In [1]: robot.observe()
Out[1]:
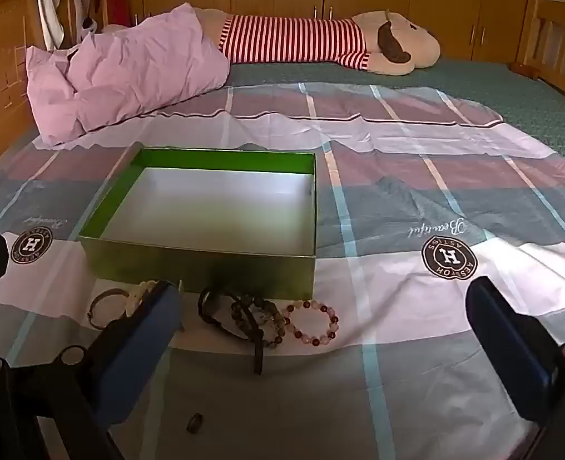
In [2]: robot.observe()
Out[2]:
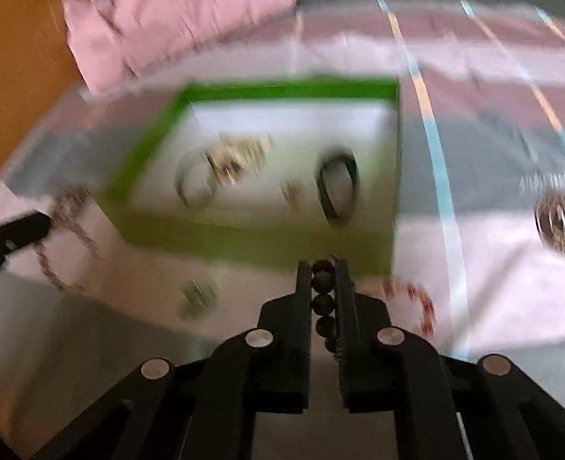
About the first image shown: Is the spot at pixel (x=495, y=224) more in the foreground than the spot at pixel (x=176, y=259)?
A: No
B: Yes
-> A: No
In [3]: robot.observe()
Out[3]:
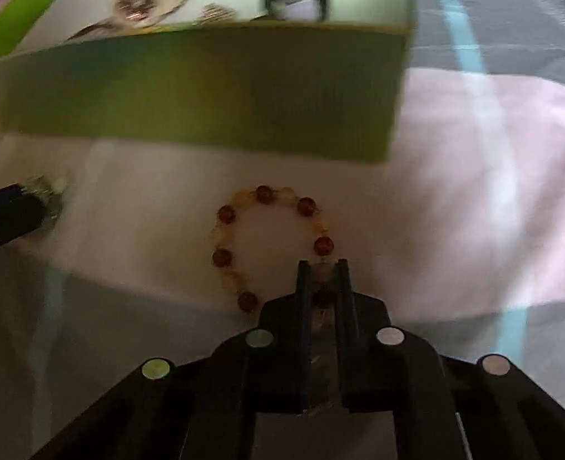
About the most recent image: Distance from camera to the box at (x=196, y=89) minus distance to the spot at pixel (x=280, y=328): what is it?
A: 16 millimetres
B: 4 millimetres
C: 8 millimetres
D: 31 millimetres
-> D: 31 millimetres
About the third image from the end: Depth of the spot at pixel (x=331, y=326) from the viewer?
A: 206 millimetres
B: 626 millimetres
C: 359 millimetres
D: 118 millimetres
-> C: 359 millimetres
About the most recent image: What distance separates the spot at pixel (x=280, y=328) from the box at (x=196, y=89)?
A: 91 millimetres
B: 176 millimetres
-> A: 91 millimetres
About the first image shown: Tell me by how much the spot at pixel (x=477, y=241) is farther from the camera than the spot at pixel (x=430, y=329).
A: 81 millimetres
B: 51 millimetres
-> A: 81 millimetres
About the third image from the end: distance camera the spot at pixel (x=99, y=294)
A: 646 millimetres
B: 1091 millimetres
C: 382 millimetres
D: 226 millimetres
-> C: 382 millimetres
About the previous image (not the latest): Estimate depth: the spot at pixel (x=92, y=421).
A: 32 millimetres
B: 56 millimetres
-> B: 56 millimetres
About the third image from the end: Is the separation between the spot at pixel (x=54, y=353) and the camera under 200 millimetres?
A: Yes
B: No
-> B: No
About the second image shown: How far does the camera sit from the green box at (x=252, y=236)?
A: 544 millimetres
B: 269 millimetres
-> B: 269 millimetres
